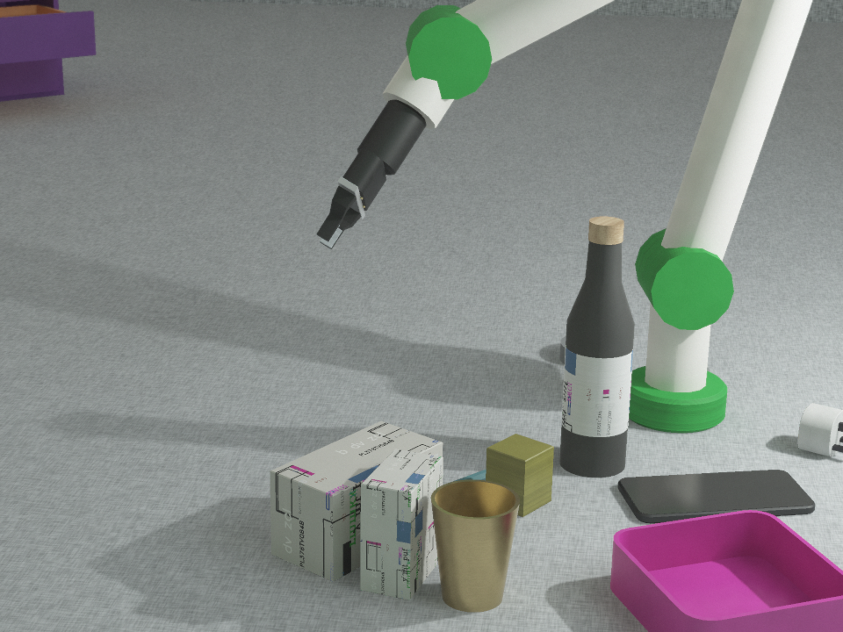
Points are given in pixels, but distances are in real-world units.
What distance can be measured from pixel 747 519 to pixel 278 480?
14.72 inches

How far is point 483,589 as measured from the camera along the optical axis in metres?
1.110

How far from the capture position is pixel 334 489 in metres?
1.142

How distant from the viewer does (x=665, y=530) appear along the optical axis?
1168 millimetres

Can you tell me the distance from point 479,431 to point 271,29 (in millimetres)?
2594

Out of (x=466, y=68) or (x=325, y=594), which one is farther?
(x=466, y=68)

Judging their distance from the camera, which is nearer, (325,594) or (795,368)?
(325,594)

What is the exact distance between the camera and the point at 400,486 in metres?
1.112

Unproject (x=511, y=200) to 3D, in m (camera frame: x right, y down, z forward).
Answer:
(0.136, -0.175, 2.257)

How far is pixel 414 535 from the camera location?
1123mm

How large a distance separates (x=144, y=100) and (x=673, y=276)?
1.776 meters

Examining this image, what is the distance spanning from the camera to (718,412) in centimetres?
144.7

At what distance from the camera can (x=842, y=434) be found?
140.7 cm

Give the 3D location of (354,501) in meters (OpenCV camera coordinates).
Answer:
(-0.052, 0.144, 1.154)

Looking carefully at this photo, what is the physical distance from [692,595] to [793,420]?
0.387 meters

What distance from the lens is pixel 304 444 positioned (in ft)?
4.595

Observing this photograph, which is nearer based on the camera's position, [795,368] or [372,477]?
[372,477]
